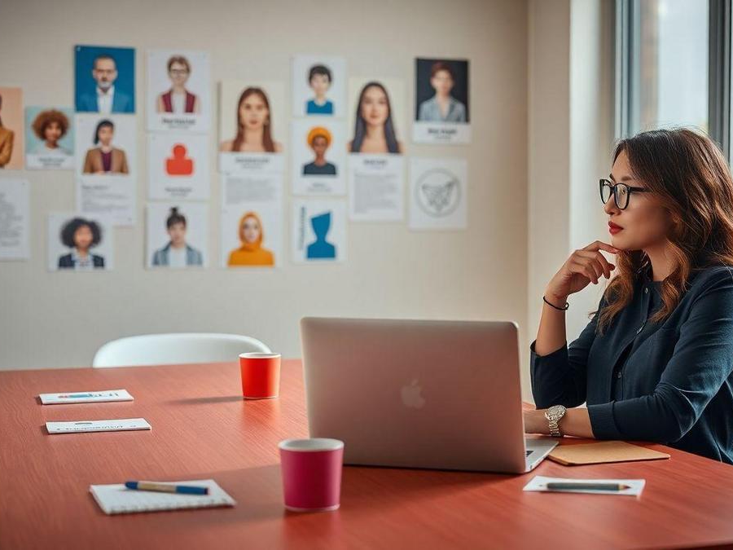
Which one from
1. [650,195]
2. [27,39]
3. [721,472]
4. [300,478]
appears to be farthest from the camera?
[27,39]

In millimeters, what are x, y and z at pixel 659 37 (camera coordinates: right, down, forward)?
(1147, -929, 4052)

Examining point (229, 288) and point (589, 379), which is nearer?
point (589, 379)

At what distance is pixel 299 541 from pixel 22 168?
128 inches

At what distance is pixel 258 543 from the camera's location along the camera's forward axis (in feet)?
3.90

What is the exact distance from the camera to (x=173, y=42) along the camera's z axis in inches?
167

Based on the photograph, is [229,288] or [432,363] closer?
[432,363]

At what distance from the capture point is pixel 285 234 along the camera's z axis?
440 cm

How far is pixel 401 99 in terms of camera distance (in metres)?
4.51

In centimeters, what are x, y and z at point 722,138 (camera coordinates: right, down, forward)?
(123, -47, 357)

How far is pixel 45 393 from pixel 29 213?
1884 millimetres

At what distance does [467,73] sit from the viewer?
4.59 m

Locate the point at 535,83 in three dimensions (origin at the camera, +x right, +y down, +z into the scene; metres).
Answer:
(0.75, -0.85, 4.62)

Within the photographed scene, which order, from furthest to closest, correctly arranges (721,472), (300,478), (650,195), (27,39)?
1. (27,39)
2. (650,195)
3. (721,472)
4. (300,478)

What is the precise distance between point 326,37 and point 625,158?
97.9 inches

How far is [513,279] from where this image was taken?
4700 millimetres

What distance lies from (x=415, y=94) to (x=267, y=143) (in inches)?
27.1

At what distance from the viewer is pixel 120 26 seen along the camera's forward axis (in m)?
4.18

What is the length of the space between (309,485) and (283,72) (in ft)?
10.7

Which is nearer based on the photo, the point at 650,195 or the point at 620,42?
the point at 650,195

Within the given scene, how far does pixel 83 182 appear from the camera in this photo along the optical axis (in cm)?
417

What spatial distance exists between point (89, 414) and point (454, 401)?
2.95 feet

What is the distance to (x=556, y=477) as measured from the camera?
5.00ft
